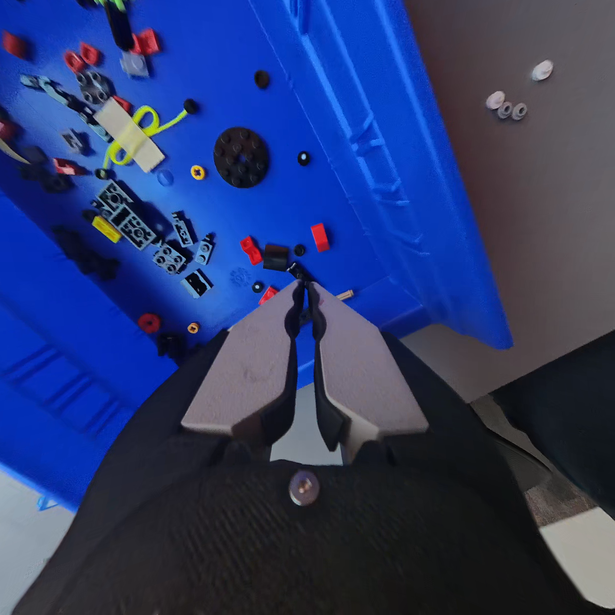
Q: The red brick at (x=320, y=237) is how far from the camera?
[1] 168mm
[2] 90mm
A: 1
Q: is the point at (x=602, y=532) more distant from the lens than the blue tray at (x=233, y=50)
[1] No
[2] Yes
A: 2
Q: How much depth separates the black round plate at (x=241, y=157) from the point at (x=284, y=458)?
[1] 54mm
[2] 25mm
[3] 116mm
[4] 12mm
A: 3
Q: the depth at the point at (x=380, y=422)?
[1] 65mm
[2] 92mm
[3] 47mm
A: 1
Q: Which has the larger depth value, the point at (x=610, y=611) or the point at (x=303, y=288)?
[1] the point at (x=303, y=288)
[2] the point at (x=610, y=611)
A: 2
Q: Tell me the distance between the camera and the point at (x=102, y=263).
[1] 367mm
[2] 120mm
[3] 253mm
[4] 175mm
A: 4
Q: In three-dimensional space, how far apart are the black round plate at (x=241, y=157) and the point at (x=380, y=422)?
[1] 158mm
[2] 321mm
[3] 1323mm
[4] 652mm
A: 1
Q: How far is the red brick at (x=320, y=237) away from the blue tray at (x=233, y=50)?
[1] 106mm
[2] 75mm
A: 1
